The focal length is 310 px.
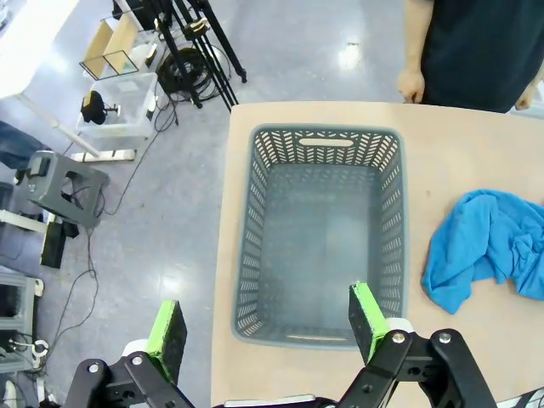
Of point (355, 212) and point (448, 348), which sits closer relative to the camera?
point (448, 348)

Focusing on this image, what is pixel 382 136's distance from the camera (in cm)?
42.5

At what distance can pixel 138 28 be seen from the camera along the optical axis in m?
1.648

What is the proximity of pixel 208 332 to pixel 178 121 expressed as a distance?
3.757 ft

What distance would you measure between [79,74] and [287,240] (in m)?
2.542

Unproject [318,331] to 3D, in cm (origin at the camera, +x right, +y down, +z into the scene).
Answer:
(7.2, 19.0, 44.5)

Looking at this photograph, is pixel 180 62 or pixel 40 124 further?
pixel 40 124

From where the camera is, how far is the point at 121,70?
1610 millimetres

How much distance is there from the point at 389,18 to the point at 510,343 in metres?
1.987

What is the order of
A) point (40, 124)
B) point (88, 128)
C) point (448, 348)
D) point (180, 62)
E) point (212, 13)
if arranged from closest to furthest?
point (448, 348)
point (212, 13)
point (180, 62)
point (88, 128)
point (40, 124)

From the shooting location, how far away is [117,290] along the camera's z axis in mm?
1452

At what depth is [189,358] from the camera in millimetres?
1319

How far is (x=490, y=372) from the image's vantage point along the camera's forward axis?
15.77 inches

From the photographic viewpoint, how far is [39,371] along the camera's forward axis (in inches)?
53.88

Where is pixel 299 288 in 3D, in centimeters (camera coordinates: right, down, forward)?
(4.6, 13.3, 49.2)

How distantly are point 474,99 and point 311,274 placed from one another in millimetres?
619

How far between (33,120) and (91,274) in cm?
164.2

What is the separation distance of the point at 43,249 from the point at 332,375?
185.2cm

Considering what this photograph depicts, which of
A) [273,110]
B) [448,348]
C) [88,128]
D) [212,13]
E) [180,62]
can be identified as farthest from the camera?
[88,128]

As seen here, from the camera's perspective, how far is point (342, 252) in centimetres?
49.8

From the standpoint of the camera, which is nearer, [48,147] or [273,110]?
[273,110]

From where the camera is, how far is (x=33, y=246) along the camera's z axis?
63.67 inches

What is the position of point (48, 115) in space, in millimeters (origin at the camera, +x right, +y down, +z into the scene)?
(-1083, -451, 1170)
